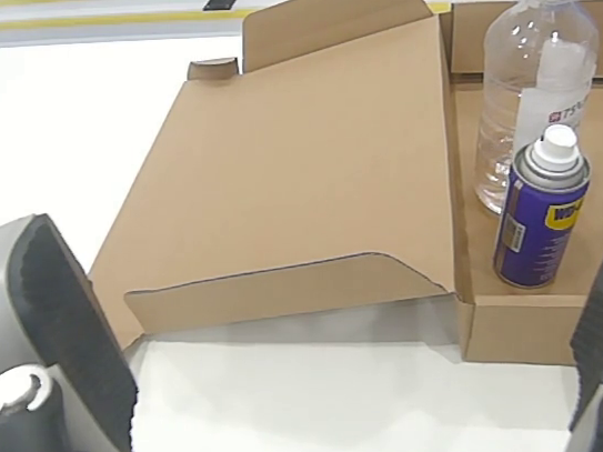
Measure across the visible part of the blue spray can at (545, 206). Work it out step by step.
Actual size: about 4.1 cm
Opposite edges: (505, 196), (577, 214)
Apparent size = sqrt((577 - 505)^2 + (214 - 196)^2) = 74 px
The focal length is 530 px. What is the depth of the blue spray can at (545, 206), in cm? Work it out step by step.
Depth = focal length * actual size / apparent size = 530 * 4.1 / 74 = 29.4 cm
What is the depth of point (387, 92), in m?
0.429
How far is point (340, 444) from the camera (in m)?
0.303
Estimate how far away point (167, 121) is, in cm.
51.9
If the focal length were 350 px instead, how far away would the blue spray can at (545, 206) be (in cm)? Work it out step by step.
Depth = focal length * actual size / apparent size = 350 * 4.1 / 74 = 19.4 cm
